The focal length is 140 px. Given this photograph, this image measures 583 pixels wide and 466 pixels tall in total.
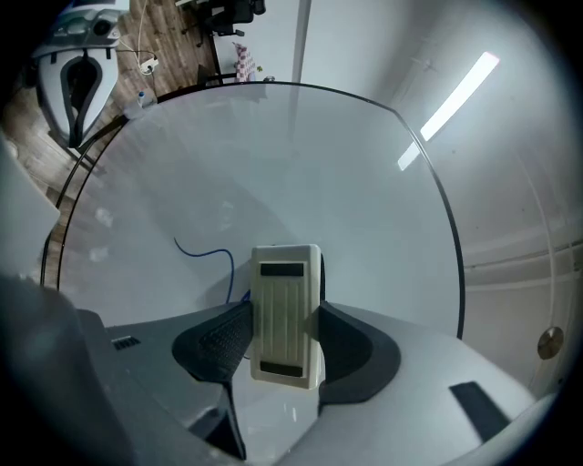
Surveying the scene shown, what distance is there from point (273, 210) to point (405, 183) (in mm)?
204

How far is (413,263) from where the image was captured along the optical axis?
5.34 inches

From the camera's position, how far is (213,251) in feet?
0.421

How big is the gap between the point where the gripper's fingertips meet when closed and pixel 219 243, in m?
0.082

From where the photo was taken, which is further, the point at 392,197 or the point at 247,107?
the point at 247,107

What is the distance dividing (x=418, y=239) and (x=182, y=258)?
286mm

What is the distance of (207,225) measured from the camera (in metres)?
0.135

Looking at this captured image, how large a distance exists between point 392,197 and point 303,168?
0.125 metres

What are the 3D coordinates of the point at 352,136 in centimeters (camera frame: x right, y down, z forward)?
(10.2, -16.0, 19.0)

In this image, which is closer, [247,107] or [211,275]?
[211,275]

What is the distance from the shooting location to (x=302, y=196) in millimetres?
151

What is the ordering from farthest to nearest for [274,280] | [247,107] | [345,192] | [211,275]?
[247,107] → [345,192] → [211,275] → [274,280]

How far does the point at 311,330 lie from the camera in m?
0.087

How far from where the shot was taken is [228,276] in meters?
0.123

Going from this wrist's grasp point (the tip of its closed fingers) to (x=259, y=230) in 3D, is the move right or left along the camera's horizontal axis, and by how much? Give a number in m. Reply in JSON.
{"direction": "left", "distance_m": 0.025}

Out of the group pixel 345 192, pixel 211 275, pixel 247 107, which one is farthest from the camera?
pixel 247 107

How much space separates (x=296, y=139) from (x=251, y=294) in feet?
0.664

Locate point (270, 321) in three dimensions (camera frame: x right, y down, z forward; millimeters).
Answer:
(-15, 66, 91)

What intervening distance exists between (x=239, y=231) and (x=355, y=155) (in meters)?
0.191

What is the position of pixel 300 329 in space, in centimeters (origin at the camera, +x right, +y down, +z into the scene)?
(0.7, 7.0, 8.7)

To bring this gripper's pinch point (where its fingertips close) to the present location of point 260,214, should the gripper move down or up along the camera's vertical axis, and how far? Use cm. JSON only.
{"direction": "up", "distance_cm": 7.2}

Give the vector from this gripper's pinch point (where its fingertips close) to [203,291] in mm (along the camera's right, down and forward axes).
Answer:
(-79, 5, 10)

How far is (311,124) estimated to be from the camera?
0.191 m

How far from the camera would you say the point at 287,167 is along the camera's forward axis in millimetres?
162

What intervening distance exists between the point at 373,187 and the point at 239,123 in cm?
23.2

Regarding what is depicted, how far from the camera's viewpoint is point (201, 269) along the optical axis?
4.82 inches
